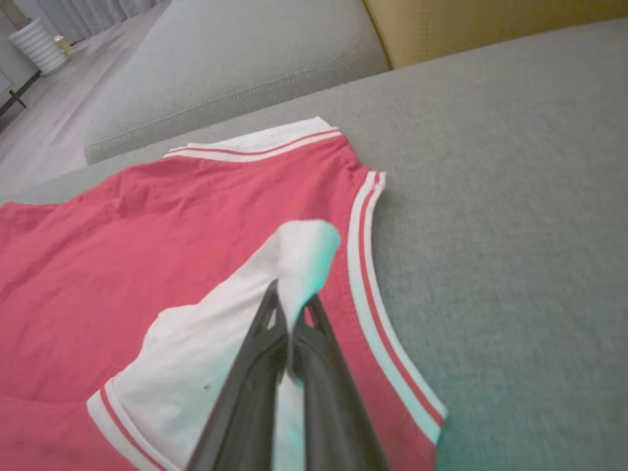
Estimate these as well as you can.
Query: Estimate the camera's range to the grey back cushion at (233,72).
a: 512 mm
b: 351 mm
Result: a
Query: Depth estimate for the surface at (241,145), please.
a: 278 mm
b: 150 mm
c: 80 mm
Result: a
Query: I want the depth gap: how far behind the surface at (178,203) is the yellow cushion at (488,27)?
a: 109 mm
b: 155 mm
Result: b
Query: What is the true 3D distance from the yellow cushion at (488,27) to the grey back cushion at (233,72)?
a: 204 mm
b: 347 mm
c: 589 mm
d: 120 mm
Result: b
